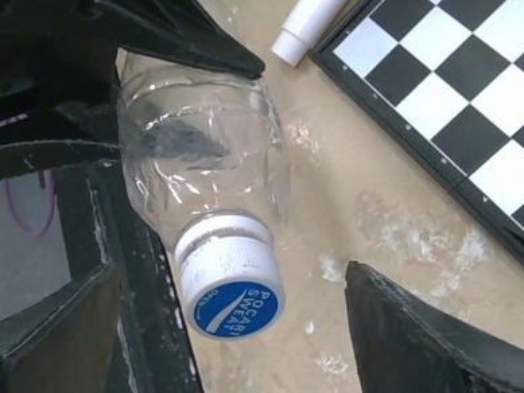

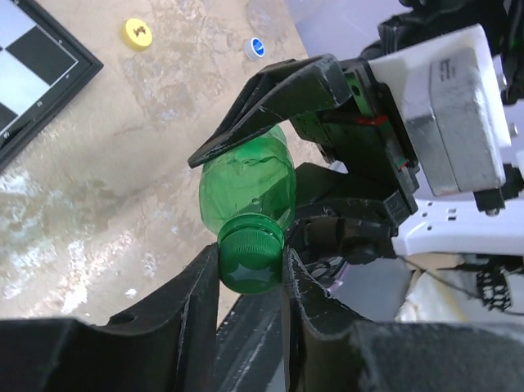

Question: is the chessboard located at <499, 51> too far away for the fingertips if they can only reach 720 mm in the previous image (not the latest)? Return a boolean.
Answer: False

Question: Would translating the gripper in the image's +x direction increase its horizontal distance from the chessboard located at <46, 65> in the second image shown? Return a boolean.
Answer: True

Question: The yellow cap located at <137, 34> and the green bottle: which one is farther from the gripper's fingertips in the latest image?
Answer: The yellow cap

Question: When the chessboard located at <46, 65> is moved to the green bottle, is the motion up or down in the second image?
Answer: Down

